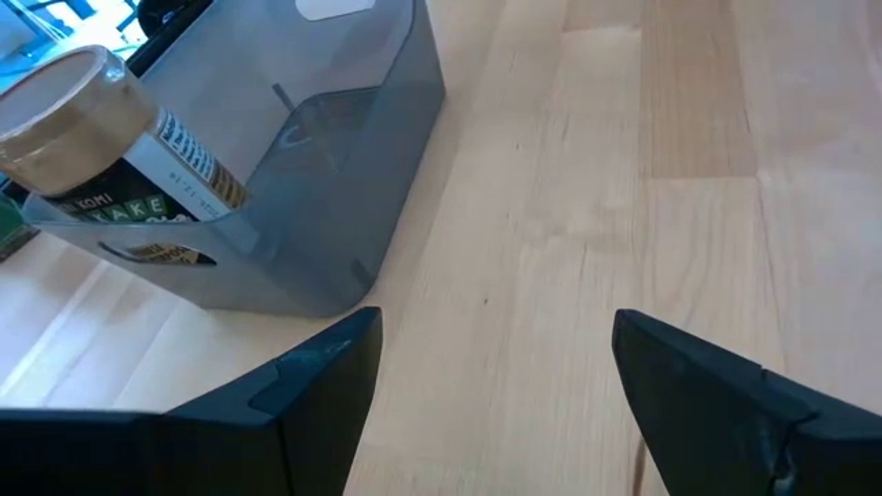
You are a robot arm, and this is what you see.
the grey tray seen at x=331, y=179 L/R of the jaws = left
gripper approach distance the tan-lidded jar seen at x=76, y=117 = 0.061 m
horizontal and vertical fingertip correction for the tan-lidded jar seen at x=76, y=117 = 0.137 m to the left, then 0.047 m up
TCP to the grey tray seen at x=331, y=179 along tool axis = 0.076 m
